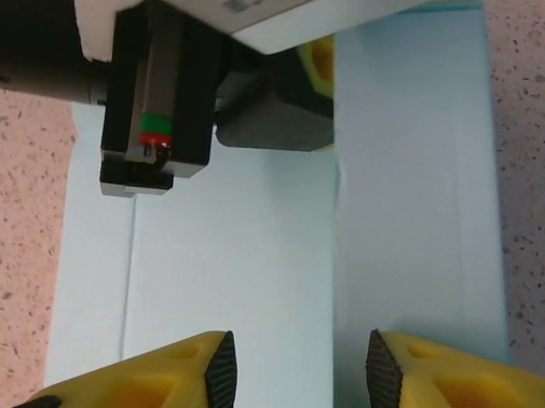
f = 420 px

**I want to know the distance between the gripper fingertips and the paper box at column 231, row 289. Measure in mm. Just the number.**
117

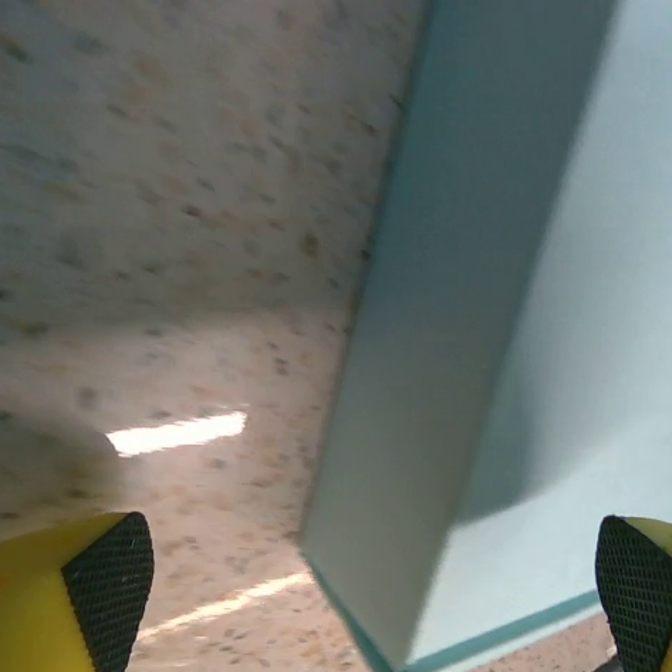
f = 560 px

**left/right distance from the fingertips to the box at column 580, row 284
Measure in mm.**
33 right

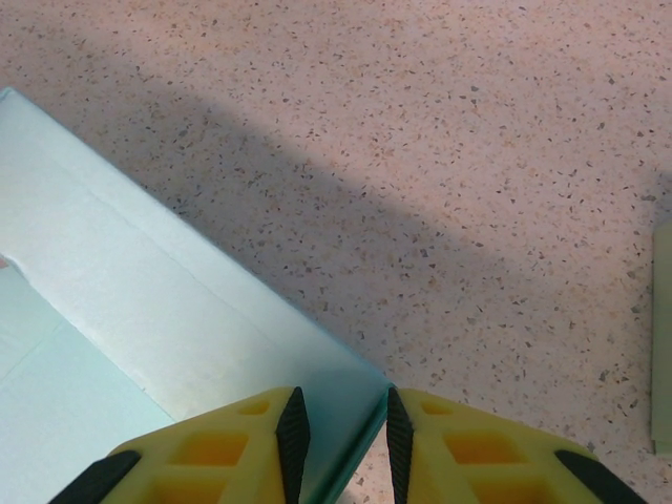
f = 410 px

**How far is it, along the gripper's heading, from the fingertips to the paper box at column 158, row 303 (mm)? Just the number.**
21

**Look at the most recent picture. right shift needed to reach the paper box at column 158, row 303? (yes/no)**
No.

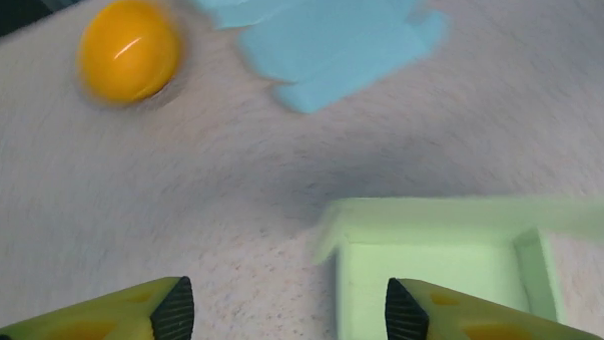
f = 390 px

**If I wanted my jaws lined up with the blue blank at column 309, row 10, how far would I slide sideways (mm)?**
21 right

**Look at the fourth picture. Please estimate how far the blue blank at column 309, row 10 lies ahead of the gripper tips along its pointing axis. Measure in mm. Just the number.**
419

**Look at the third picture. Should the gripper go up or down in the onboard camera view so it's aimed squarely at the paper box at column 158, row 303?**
up

